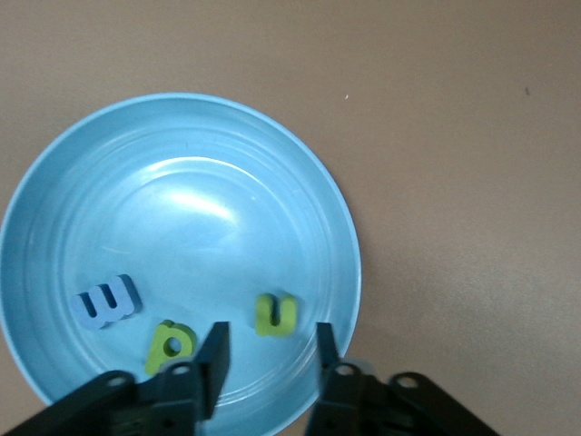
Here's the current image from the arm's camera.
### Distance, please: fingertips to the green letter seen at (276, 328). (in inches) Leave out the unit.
1.4

